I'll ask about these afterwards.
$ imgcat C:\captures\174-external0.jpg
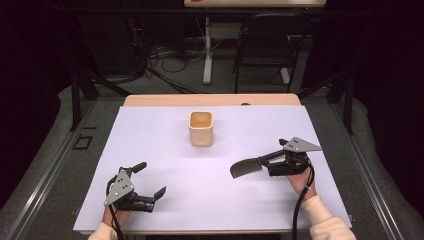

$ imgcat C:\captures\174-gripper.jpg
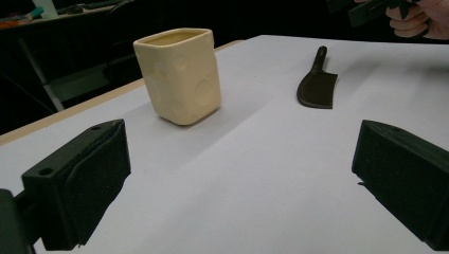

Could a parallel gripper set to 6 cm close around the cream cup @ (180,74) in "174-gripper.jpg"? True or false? false
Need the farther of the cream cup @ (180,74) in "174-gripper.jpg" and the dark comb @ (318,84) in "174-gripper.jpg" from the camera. the dark comb
